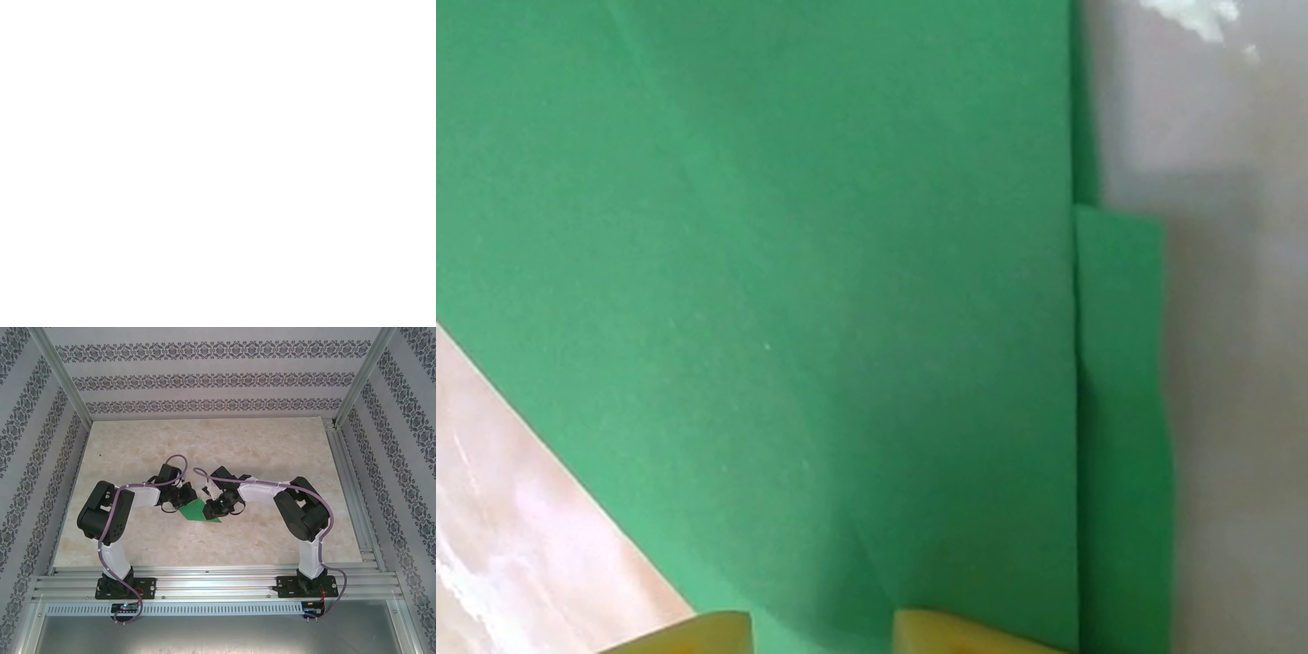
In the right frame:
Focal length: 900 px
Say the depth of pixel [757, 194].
around 8.9 cm

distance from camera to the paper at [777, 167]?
around 8.7 cm

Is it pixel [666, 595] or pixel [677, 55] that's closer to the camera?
pixel [677, 55]

